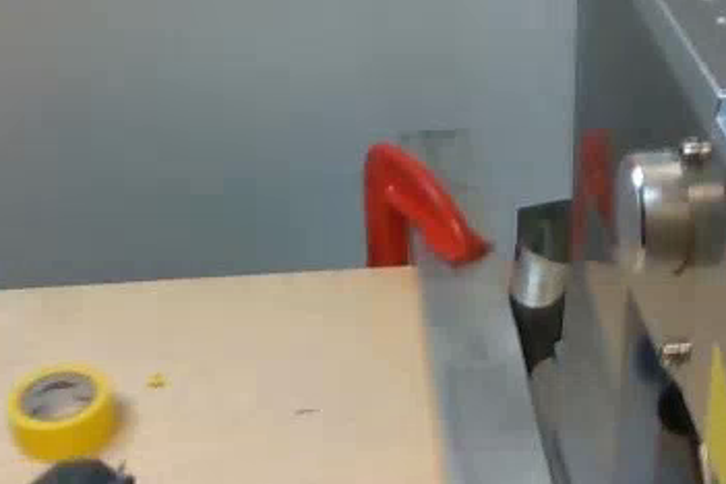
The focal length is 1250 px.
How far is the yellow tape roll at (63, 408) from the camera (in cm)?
65.5
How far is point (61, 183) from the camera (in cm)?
107.3
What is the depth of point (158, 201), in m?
1.094
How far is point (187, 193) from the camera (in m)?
1.092
